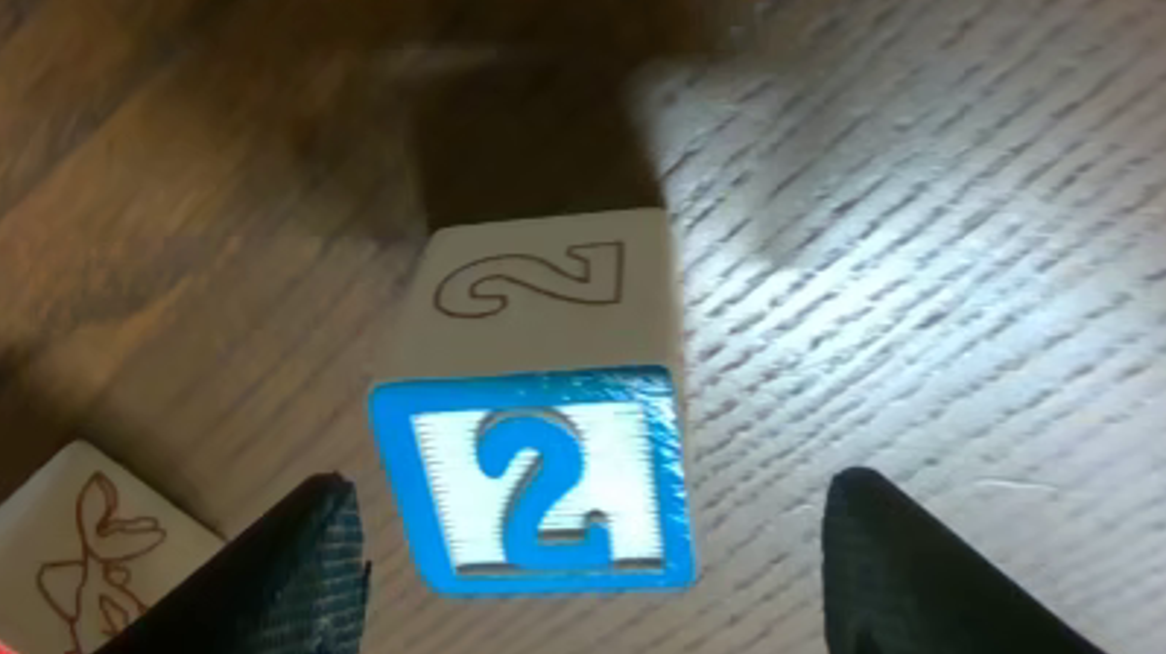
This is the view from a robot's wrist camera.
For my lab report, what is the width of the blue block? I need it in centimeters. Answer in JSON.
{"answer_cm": 2.9}
